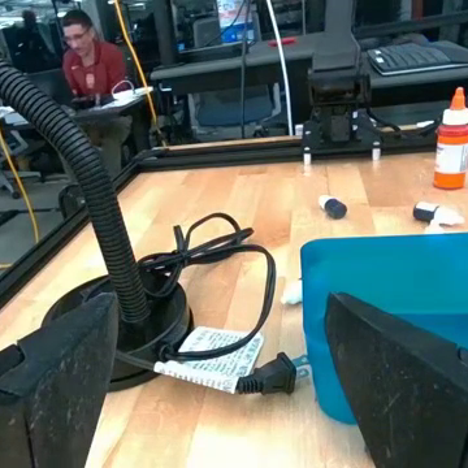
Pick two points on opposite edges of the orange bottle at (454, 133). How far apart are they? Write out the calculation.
Real span ≈ 12.2 cm
Edge pixels: (449, 189), (459, 87)
Span in pixels = sqrt((459 - 449)^2 + (189 - 87)^2) = 102 px
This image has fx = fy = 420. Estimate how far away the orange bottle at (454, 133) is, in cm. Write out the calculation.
Depth = focal length * real span / span in pixels = 420 * 12.2 / 102 = 50.2 cm
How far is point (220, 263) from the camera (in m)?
0.455
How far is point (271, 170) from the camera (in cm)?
69.7
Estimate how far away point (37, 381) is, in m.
0.061
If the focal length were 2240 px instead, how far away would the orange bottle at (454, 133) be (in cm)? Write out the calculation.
Depth = focal length * real span / span in pixels = 2240 * 12.2 / 102 = 267.9 cm
